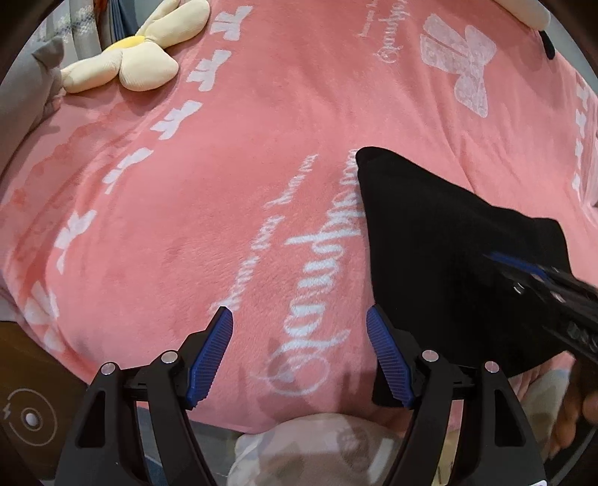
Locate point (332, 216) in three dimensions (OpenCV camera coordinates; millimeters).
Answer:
(29, -31, 206)

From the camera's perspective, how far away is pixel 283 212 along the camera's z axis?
21.0cm

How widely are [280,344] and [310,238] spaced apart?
8.9cm

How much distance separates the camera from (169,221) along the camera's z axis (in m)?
0.212

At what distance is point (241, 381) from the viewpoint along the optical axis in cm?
14.1

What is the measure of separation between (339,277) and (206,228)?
0.419 ft

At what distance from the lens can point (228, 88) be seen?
35.9 cm

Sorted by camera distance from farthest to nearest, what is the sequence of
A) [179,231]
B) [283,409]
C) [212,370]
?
[179,231], [283,409], [212,370]

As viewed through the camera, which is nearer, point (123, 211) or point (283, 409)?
point (283, 409)

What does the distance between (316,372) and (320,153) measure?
237 millimetres

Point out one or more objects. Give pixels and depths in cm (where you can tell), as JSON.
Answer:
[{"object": "pink blanket", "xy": [232, 157], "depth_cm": 26.7}, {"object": "cream flower-shaped plush", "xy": [138, 56]}, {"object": "black pants", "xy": [441, 254]}]

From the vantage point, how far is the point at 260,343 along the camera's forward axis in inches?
6.03

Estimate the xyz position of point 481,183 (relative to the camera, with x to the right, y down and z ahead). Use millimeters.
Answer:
(311, -115, 294)

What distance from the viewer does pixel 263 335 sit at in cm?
15.6

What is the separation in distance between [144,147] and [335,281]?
0.401m

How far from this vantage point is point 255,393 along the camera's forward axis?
0.448 ft

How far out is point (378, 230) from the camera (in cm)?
18.7

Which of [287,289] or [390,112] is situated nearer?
[287,289]
